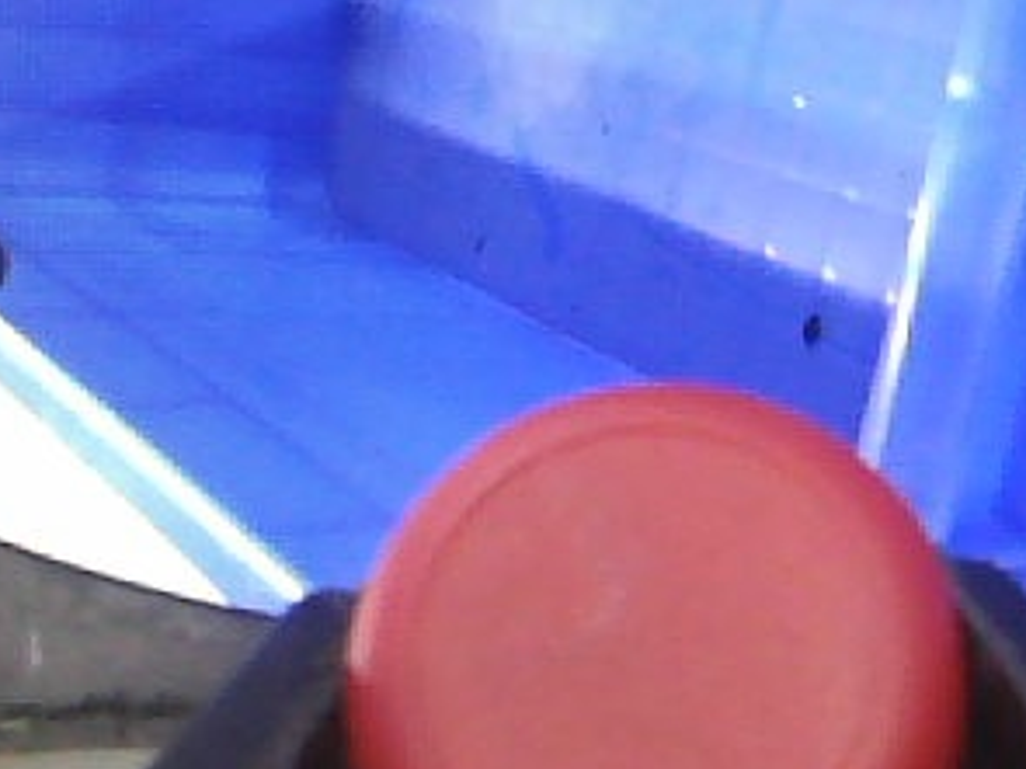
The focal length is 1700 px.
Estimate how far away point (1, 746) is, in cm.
13.6
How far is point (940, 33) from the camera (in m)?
0.38
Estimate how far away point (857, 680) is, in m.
0.10
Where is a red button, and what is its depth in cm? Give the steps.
Position in the image: (662, 659)
Edge pixels: (349, 699), (961, 699)
Apparent size = 961 - 349 = 612 px
True size: about 3.5 cm
Distance = focal length * true size / apparent size = 1700 * 3.5 / 612 = 9.7 cm
